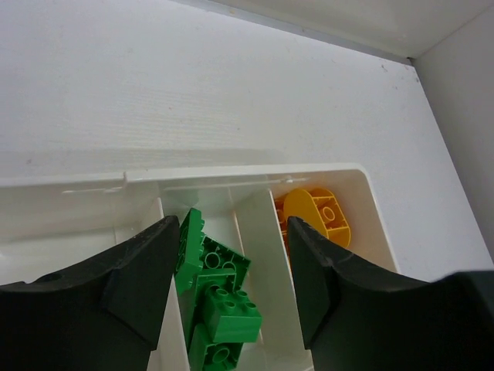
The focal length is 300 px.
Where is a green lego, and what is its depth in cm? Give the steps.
Position in the image: (232, 318)
Edges: (202, 314), (259, 314)
Apparent size = 259 - 202 = 57 px
Actual size ~ 4.0 cm
Distance = focal length * actual size / apparent size = 300 * 4.0 / 57 = 21.1 cm
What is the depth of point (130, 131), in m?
0.269
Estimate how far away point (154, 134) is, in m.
0.280
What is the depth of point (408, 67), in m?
0.586
